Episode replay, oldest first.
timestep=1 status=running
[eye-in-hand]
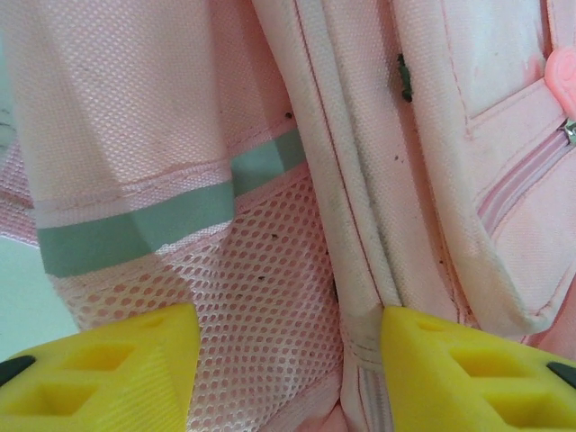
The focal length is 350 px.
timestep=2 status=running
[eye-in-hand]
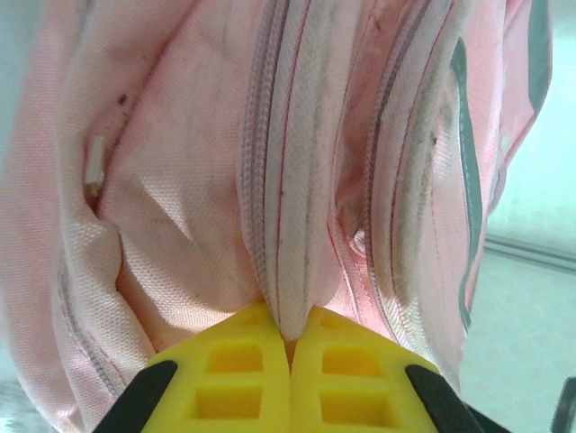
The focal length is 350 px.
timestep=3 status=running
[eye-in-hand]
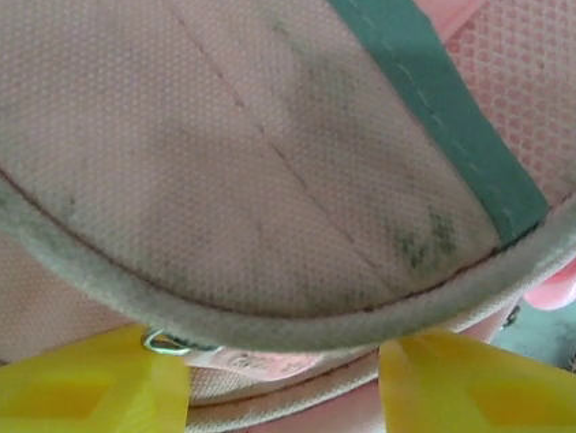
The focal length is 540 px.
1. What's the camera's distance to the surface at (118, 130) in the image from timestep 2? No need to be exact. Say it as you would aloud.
nine centimetres
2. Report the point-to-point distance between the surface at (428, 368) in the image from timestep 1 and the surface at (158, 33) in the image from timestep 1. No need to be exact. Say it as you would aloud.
nine centimetres
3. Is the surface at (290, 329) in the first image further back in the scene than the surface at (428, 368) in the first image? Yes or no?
yes
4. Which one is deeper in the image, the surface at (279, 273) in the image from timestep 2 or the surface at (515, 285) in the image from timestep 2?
the surface at (515, 285) in the image from timestep 2
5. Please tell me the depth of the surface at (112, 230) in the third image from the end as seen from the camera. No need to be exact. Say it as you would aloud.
eight centimetres
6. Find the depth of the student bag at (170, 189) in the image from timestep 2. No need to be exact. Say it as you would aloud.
nine centimetres
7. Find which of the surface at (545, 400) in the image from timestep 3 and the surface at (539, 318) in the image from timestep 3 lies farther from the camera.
the surface at (539, 318) in the image from timestep 3
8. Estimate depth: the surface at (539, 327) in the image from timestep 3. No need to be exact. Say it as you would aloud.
thirty centimetres
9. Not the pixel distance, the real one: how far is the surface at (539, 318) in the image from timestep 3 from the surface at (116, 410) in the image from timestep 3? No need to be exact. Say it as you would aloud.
twenty-eight centimetres
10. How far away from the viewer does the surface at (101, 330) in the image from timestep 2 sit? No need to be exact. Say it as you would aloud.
nine centimetres
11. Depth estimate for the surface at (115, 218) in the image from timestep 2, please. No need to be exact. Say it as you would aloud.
nine centimetres
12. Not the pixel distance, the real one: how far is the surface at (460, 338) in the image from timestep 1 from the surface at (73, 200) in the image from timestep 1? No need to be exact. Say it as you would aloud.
nine centimetres
